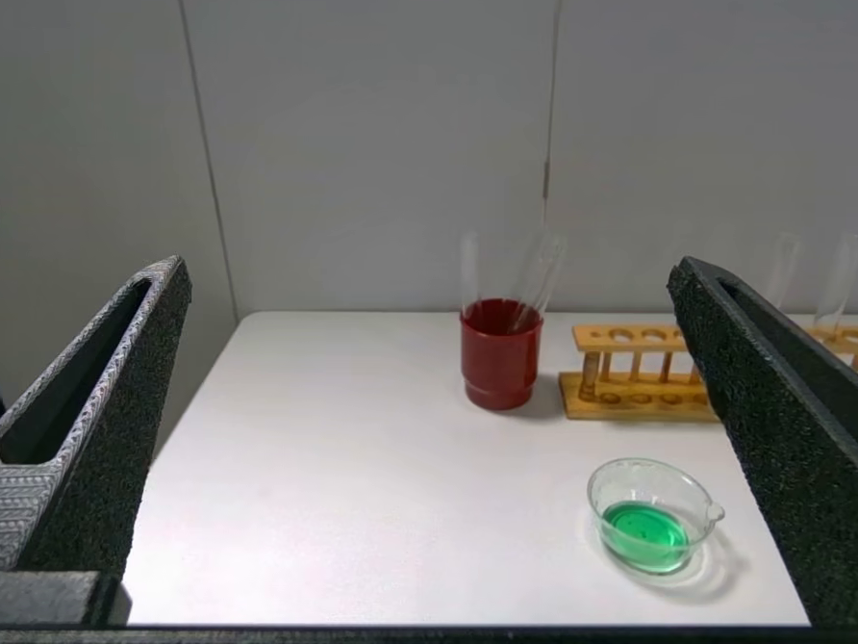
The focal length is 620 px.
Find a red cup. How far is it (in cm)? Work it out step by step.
Location: (496, 351)
Endpoints: (502, 298), (502, 409)
Apparent size = 409 − 298 = 111 px
Real size ≈ 11.2 cm
Distance = focal length × real size ÷ apparent size = 620 × 11.2 ÷ 111 = 62.6 cm
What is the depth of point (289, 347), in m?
0.739
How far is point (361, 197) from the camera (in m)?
0.757
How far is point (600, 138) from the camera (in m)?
0.691
